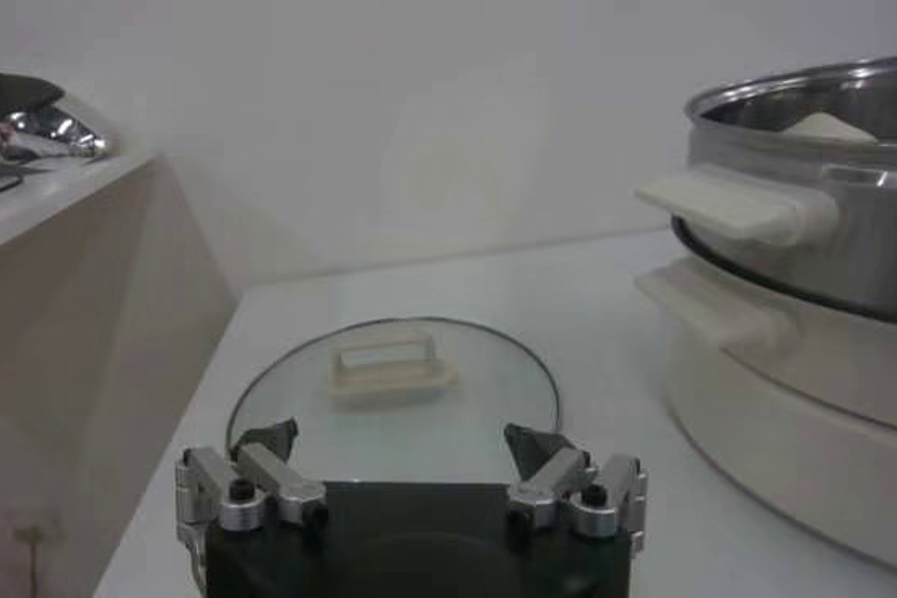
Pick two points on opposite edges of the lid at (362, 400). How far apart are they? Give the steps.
Actual size ≈ 28.3 cm
Opposite edges: (241, 400), (558, 400)
Size in pixels = 558 - 241 = 317 px
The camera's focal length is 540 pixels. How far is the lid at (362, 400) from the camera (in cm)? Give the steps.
Distance from the camera = focal length × actual size / size in pixels = 540 × 28.3 / 317 = 48.2 cm
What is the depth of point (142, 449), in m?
0.86
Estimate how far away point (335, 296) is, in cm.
66.6
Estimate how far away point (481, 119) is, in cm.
64.3
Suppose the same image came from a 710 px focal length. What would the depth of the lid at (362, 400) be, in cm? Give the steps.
Distance from the camera = focal length × actual size / size in pixels = 710 × 28.3 / 317 = 63.4 cm
